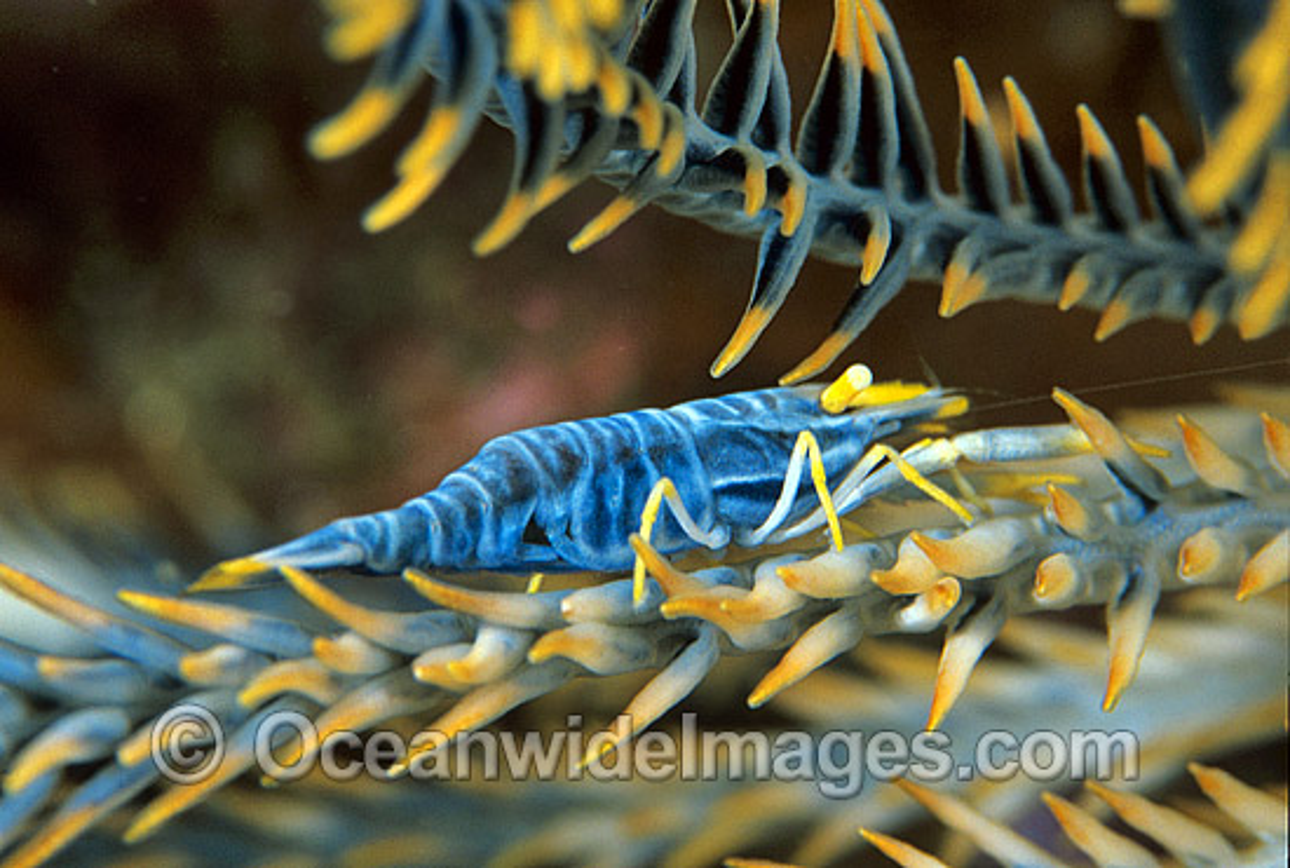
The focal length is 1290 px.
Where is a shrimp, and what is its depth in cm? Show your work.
Location: (622, 486)
Endpoints: (200, 585), (960, 409)
Size in pixels = sqrt((960 - 200)^2 + (585 - 409)^2) = 780 px
Real size: about 1.9 cm
Distance = focal length * real size / size in pixels = 1290 * 1.9 / 780 = 3.1 cm
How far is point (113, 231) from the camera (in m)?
0.037
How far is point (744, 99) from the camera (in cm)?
2.8
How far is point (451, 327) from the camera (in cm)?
3.7
